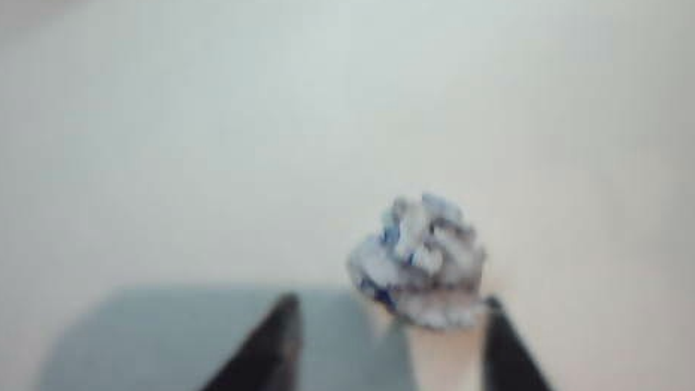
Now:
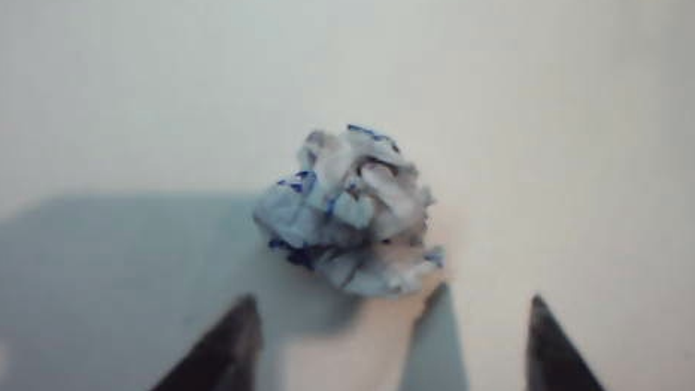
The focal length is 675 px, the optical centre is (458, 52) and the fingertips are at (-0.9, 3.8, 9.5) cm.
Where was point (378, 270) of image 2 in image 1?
[443, 309]
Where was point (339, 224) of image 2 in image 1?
[416, 269]
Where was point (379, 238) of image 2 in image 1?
[445, 282]
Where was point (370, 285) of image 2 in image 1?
[437, 319]
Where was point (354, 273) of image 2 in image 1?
[425, 309]
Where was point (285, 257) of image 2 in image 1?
[371, 296]
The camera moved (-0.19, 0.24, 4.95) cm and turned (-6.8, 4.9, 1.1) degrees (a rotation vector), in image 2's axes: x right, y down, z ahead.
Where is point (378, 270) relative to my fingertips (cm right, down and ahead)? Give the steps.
Match in image 1: (443, 309)
Lens distortion: small
With the camera's turn undone = (443, 309) rotated by (6.8, -4.9, -1.1) degrees = (391, 223)
Disparity in y = 223 − 270 = -47 px
Pixels from centre = 223 − 52 = 171 px
Depth = (focal length × move down − pixels from centre × move ahead) ÷ disparity = (675 × 0.24 − 171 × 4.95) ÷ (-47) = (162 − 846.45) ÷ (-47) = -684.45 ÷ (-47) = 14.6 cm
Right of the camera = (x − centre x) × depth ÷ focal length = (378 − 458) × 14.6 ÷ 675 = -1.7 cm
Down from the camera = (y − centre y) × depth ÷ focal length = (270 − 52) × 14.6 ÷ 675 = 4.7 cm
Offset = (right, down, depth) − fingertips = (-1.7, 4.7, 14.6) − (-0.9, 3.8, 9.5) = (-0.8, 0.9, 5.1) cm
Between the fingers? no
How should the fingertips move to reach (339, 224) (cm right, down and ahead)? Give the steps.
Match in image 1: (416, 269)
Lens distortion: small
With the camera's turn undone = (416, 269) rotated by (6.8, -4.9, -1.1) degrees = (363, 186)
Disparity in y = 186 − 224 = -38 px
Pixels from centre = 186 − 52 = 134 px
Depth = (focal length × move down − pixels from centre × move ahead) ÷ disparity = (675 × 0.24 − 134 × 4.95) ÷ (-38) = (162 − 663.3) ÷ (-38) = -501.3 ÷ (-38) = 13.2 cm
Right of the camera = (x − centre x) × depth ÷ focal length = (339 − 458) × 13.2 ÷ 675 = -2.3 cm
Down from the camera = (y − centre y) × depth ÷ focal length = (224 − 52) × 13.2 ÷ 675 = 3.4 cm
Offset = (right, down, depth) − fingertips = (-2.3, 3.4, 13.2) − (-0.9, 3.8, 9.5) = (-1.4, -0.4, 3.7) cm
Between the fingers? no
